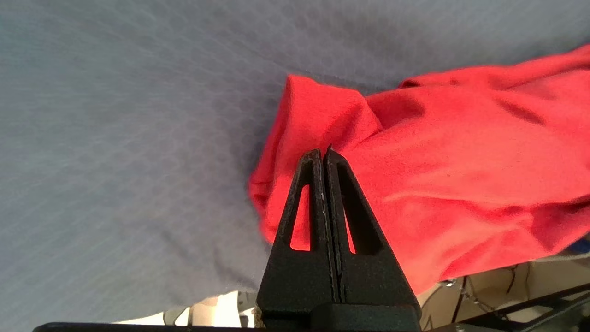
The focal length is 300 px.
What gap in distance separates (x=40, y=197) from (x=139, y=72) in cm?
7.0

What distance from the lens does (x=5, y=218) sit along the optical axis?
128 mm

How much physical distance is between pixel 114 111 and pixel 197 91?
0.122ft

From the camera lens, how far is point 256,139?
164 millimetres

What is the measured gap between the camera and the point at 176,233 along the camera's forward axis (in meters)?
0.165

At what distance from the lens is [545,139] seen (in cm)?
18.1

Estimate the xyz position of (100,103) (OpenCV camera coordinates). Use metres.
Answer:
(-0.085, -0.029, 0.130)

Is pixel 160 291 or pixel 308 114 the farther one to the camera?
pixel 160 291

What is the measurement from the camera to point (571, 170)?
0.636ft

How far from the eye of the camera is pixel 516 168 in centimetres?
18.2

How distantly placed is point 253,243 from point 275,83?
99mm

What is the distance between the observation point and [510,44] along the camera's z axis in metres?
0.202

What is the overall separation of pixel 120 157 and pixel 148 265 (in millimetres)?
70

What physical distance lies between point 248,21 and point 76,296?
168mm

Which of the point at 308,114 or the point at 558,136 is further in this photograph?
the point at 558,136

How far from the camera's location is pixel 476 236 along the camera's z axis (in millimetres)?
185

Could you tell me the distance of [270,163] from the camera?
0.158 metres

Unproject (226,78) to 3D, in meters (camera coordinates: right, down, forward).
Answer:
(-0.035, -0.046, 0.151)

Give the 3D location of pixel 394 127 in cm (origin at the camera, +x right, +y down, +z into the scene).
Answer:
(5.0, -2.2, 15.1)

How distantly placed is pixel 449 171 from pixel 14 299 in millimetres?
229

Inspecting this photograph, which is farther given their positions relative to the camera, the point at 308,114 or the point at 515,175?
the point at 515,175
